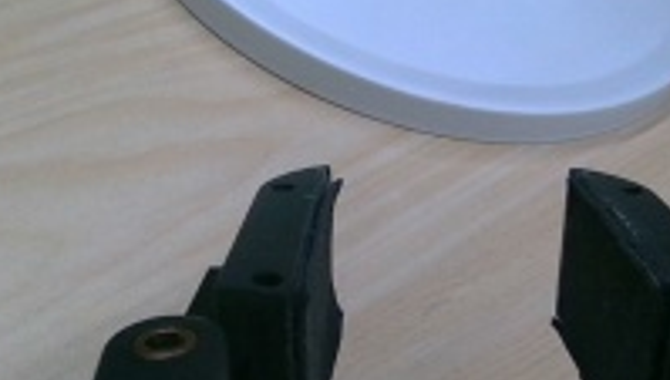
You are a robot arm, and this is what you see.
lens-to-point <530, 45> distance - 9 inches
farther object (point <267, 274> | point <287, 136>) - point <287, 136>
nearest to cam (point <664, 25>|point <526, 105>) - point <526, 105>
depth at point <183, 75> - 8 inches
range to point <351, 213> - 7 inches
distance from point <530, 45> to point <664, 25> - 2 inches
